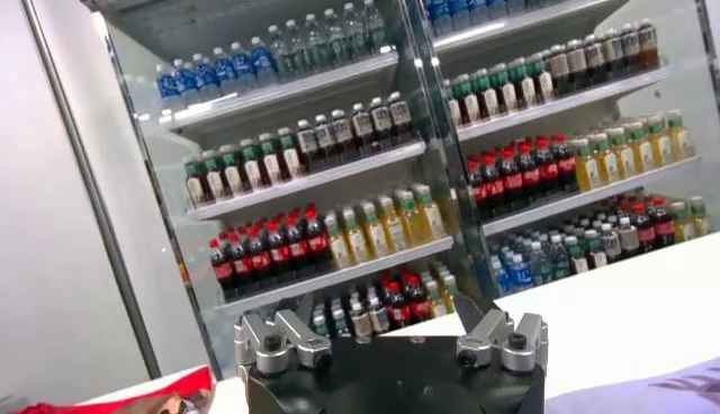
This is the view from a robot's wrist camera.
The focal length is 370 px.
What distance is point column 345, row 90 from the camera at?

146 cm

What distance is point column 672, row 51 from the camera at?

135 cm

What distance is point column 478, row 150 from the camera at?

160 cm

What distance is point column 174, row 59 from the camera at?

142 cm

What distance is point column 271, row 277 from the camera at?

135 cm

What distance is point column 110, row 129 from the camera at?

186 cm

